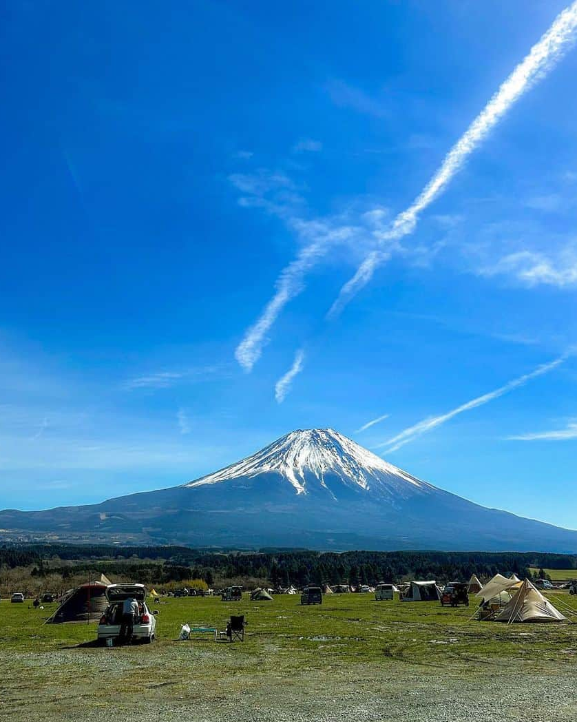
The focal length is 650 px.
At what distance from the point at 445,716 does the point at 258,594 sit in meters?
62.6

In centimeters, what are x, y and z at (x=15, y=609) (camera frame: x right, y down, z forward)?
(-2204, 2018, 5198)

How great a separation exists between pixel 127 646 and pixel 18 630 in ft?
35.3

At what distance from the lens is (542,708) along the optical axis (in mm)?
10880

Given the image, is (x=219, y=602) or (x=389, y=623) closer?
(x=389, y=623)

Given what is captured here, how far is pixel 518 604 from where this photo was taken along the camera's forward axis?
30.4m

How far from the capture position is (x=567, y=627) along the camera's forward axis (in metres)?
27.5

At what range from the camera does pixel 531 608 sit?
3013 centimetres

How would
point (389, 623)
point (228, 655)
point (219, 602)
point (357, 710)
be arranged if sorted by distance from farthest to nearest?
point (219, 602) → point (389, 623) → point (228, 655) → point (357, 710)

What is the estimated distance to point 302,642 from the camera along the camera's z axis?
76.3 feet

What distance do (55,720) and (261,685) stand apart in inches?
185

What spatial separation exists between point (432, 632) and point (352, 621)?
8.22 m

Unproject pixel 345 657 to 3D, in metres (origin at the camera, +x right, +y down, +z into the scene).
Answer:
(1.69, 8.73, 18.59)

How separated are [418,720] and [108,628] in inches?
594

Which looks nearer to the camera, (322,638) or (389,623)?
(322,638)

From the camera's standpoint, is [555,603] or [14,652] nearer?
[14,652]

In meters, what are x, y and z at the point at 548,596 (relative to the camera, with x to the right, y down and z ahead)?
(22.07, 20.07, 53.82)

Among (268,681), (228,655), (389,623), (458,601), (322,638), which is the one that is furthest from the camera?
(458,601)

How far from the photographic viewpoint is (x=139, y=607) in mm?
23392

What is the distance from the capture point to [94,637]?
25.2 m

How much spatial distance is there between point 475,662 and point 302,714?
838cm

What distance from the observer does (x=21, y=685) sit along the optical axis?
14.3 meters

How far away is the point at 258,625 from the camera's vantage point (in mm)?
31798
